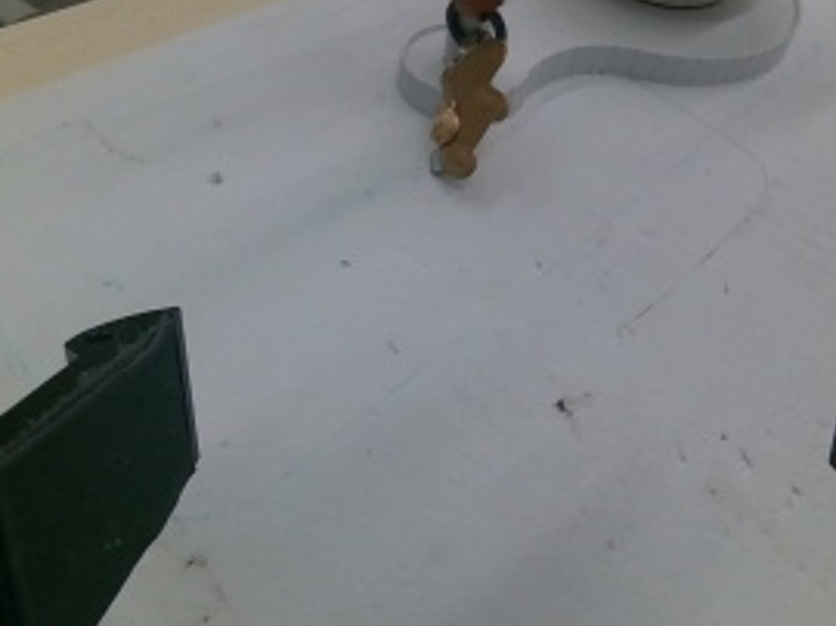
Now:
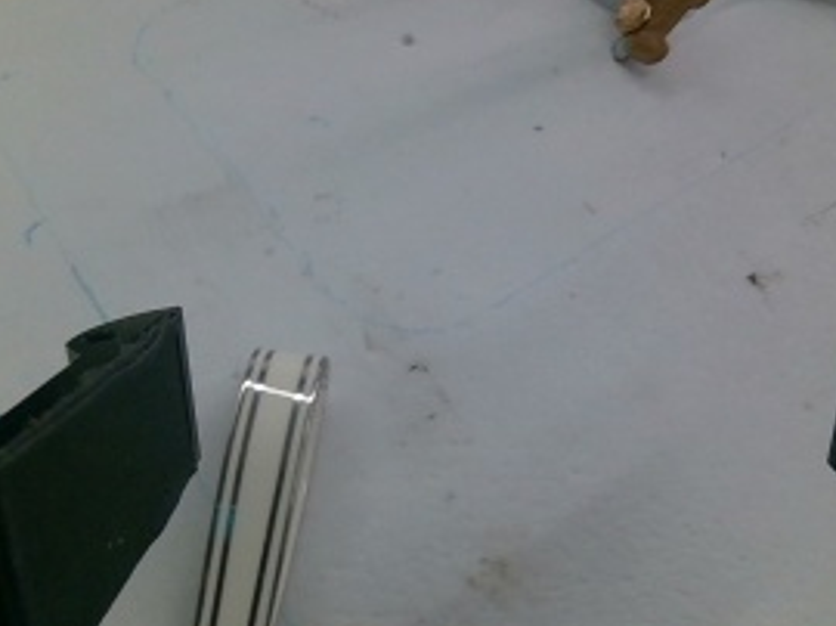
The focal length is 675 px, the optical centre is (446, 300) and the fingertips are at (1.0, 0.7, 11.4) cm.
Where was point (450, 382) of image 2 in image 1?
[229, 575]
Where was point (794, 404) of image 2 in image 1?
[596, 544]
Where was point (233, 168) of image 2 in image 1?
[14, 354]
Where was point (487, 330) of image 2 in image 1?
[274, 506]
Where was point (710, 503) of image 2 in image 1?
out of view
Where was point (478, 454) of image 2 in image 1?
out of view
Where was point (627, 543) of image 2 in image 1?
out of view
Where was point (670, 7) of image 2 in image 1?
[475, 120]
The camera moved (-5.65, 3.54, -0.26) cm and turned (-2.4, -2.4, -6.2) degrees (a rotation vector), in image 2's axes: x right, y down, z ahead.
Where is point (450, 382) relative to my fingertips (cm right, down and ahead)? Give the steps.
Same point in image 1: (229, 575)
Lens distortion: small
Corrected for the turn = (229, 575) rotated by (2.4, 2.4, 6.2) degrees = (237, 517)
Parallax in x = 237 - 450 = -213 px
Pixels from centre = 237 - 446 = -209 px
Depth = (focal length × move right - pixels from centre × move ahead) / parallax = (675 × (-5.65) - (-209) × (-0.26)) / (-213) = (-3813.75 - 54.34) / (-213) = -3868.09 / (-213) = 18.2 cm
Right of the camera = (x - centre x) × depth / focal length = (450 - 446) × 18.2 / 675 = 0.1 cm
Down from the camera = (y - centre y) × depth / focal length = (382 - 300) × 18.2 / 675 = 2.2 cm
Offset = (right, down, depth) - fingertips = (0.1, 2.2, 18.2) - (1.0, 0.7, 11.4) = (-0.9, 1.5, 6.8) cm
Is that point where the fingertips would close? no
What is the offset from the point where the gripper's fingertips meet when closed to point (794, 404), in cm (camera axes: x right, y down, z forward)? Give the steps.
Same point in image 1: (596, 544)
Lens distortion: small
Corrected for the turn = (596, 544) rotated by (2.4, 2.4, 6.2) degrees = (598, 531)
Parallax in x = 598 - 794 = -196 px
Pixels from centre = 598 - 446 = 152 px
Depth = (focal length × move right - pixels from centre × move ahead) / parallax = (675 × (-5.65) - 152 × (-0.26)) / (-196) = (-3813.75 - (-39.52)) / (-196) = -3774.23 / (-196) = 19.3 cm
Right of the camera = (x - centre x) × depth / focal length = (794 - 446) × 19.3 / 675 = 10.0 cm
Down from the camera = (y - centre y) × depth / focal length = (404 - 300) × 19.3 / 675 = 3.0 cm
Offset = (right, down, depth) - fingertips = (10.0, 3.0, 19.3) - (1.0, 0.7, 11.4) = (9.0, 2.3, 7.9) cm
Is that point where the fingertips would close? no
